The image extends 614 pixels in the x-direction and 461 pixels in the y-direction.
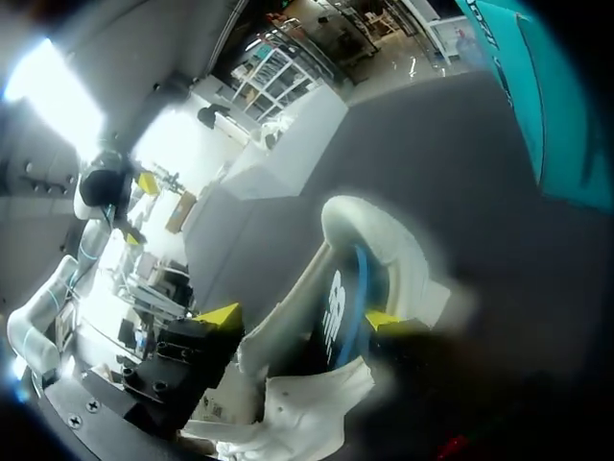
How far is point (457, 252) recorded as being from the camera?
0.455ft

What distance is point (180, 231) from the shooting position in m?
3.640

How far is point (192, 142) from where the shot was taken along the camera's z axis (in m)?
3.789

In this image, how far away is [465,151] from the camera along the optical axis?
0.536ft

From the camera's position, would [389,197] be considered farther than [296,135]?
No

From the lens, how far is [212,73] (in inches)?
145.06

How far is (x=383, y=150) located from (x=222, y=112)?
499.0 cm

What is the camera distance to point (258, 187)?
1.544ft

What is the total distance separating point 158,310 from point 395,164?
241.0 cm

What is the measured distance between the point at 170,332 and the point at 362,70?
457.4 cm

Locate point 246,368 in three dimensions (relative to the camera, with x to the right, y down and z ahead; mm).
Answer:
(-41, 100, 122)

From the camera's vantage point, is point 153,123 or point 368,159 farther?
point 153,123

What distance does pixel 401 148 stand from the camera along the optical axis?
0.812 ft

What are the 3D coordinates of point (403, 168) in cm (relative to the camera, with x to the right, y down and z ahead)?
(13.3, -8.3, 22.9)

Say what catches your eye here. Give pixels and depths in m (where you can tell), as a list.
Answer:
- shoe [369,235]: 0.105 m
- white tongue [289,414]

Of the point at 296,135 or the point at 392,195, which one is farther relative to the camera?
the point at 296,135

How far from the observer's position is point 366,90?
2437 mm

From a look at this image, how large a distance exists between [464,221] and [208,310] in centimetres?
55.0
